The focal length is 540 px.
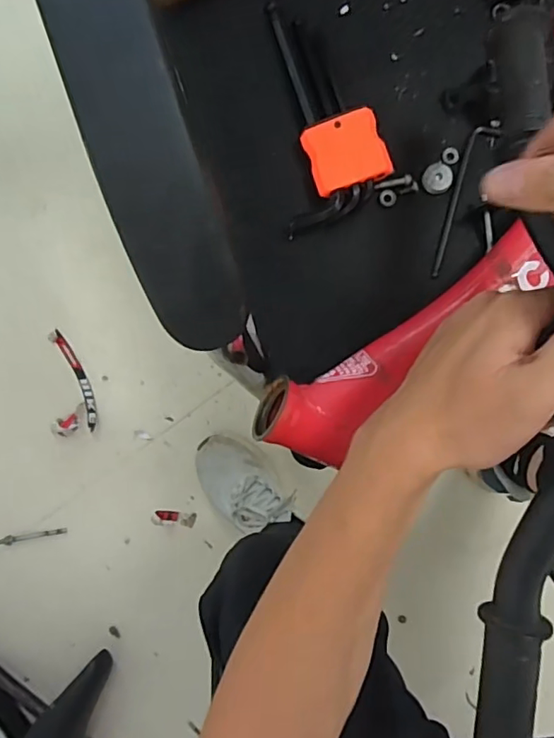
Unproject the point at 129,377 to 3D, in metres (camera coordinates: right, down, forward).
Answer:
(-0.240, 0.014, 0.882)

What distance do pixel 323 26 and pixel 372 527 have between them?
0.363 m

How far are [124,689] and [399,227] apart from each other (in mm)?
861

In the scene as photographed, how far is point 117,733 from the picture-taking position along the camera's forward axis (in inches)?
34.77

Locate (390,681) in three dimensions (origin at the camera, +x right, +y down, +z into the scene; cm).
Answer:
(8.8, 24.3, 42.0)

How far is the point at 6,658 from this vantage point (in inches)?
35.18

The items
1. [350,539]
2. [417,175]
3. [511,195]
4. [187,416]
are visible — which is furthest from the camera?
[187,416]

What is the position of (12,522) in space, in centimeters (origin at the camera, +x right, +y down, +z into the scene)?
(-43.7, 25.4, 89.5)

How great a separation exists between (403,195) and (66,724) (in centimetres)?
87.3

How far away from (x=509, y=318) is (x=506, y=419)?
50 mm

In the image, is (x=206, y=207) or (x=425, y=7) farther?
(x=425, y=7)

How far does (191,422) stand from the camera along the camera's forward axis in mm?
874

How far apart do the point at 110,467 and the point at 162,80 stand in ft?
2.460

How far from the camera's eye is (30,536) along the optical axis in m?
0.893

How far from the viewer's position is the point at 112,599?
0.885m

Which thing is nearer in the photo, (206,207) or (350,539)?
(206,207)

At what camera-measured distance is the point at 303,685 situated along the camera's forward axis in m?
0.290

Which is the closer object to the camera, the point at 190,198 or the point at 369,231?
the point at 190,198

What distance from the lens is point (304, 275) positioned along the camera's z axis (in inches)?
16.58

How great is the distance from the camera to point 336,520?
280 millimetres

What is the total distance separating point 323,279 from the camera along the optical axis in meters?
0.423

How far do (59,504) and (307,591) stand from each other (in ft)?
2.333

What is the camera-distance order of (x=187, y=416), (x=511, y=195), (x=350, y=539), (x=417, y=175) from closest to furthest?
(x=511, y=195), (x=350, y=539), (x=417, y=175), (x=187, y=416)
